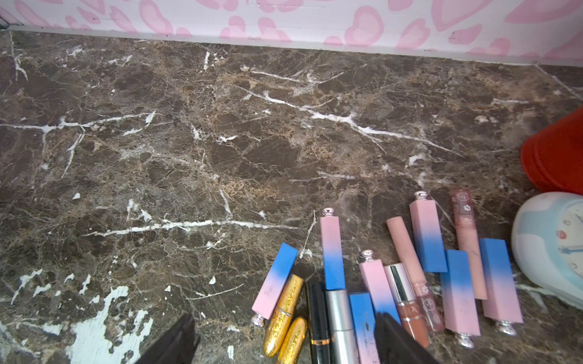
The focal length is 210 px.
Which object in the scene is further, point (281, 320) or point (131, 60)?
point (131, 60)

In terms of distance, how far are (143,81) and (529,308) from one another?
0.575 m

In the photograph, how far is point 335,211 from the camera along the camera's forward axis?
261 mm

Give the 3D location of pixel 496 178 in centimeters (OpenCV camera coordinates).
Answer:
(24.4, -0.3, 26.5)

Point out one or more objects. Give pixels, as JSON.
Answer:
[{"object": "white clock", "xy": [556, 252]}, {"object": "red pen cup", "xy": [559, 159]}]

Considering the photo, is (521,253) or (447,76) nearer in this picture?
(521,253)

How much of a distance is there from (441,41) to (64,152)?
607 millimetres

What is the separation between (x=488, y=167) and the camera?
10.65 inches

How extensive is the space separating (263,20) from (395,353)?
0.437 m

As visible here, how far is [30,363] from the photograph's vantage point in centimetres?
21.9

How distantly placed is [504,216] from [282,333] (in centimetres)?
27.1

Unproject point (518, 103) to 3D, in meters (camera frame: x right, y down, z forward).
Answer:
(0.304, -0.097, 0.300)

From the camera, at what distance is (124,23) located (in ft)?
1.370

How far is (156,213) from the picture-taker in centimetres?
27.0

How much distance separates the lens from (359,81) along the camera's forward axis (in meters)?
0.329

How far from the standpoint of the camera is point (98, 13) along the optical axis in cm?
41.0

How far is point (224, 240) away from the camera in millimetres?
255
